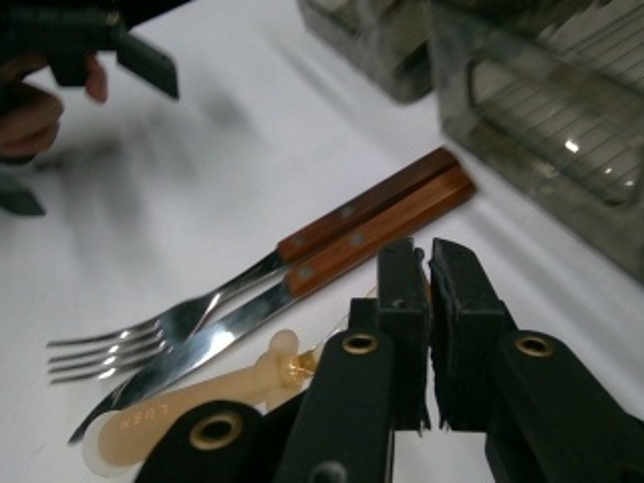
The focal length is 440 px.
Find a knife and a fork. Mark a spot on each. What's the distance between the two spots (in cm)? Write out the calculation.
Knife: at (447, 190), depth ≈ 20.0 cm
Fork: at (107, 355), depth ≈ 20.0 cm
Gap in the image plane ≈ 17.4 cm
Depth gap = 20.0 - 20.0 = 0.0 cm
Total distance = sqrt(gap in the image plane^2 + depth gap^2) = sqrt(17.4^2 + 0.0^2) = 17.4 cm
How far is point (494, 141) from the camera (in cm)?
19.7
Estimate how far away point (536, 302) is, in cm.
17.0
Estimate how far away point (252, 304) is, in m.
0.193
